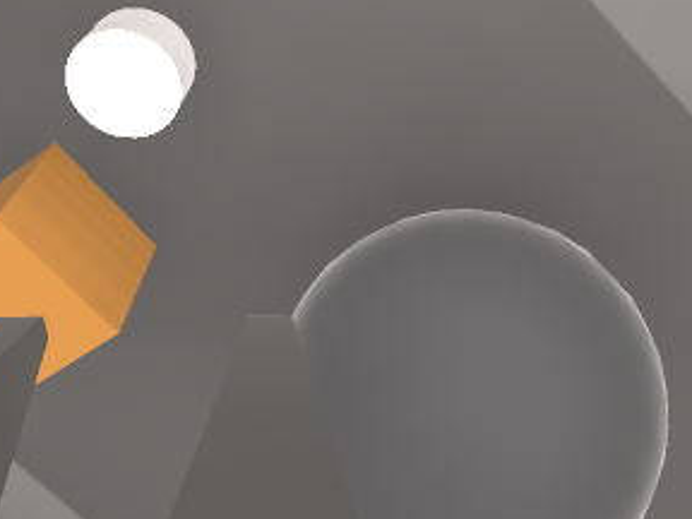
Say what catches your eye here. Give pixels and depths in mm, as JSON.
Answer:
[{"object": "ball", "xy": [484, 409], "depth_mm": 118}, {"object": "cube", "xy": [30, 263], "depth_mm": 145}, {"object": "cap", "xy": [130, 73], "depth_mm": 143}]

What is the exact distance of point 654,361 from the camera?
0.135m

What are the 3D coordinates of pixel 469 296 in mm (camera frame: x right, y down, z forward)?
(18, 5, 124)

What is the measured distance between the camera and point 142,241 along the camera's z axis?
0.173 metres

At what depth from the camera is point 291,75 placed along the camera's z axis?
15.5 cm

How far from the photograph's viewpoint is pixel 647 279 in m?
0.175

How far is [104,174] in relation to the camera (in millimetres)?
167

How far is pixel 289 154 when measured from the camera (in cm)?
16.3

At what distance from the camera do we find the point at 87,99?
0.478 feet

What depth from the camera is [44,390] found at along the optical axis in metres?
0.198
